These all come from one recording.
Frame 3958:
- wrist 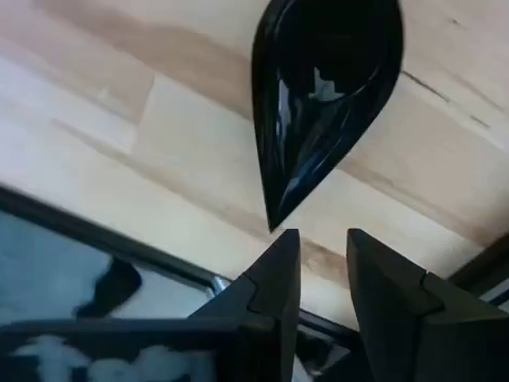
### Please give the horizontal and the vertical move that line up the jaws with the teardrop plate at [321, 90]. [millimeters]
Shift it 3 mm to the left and 46 mm up.

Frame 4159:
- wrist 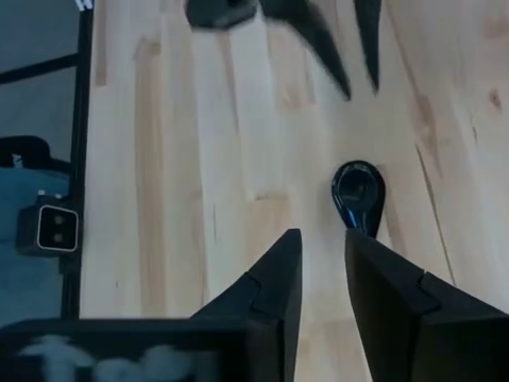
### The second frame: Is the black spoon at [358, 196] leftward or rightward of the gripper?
I'm going with right.

